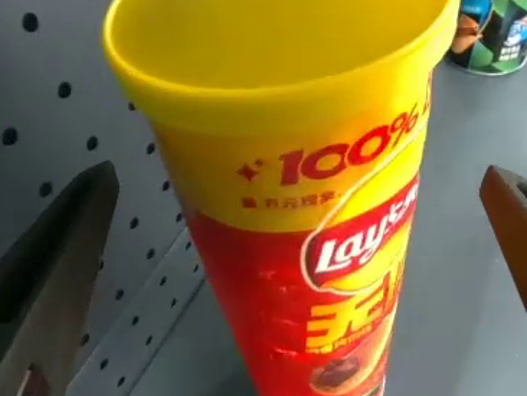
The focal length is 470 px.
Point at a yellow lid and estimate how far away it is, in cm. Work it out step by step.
Position in the image: (259, 15)
Edge pixels: (104, 40), (457, 3)
Apparent size = √((457 − 104)² + (40 − 3)²) = 355 px
True size ≈ 6.5 cm
Distance from the camera = focal length × true size ÷ apparent size = 470 × 6.5 ÷ 355 = 8.6 cm
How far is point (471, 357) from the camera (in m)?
0.244
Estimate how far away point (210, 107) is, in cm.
7.8
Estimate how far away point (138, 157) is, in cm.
21.0
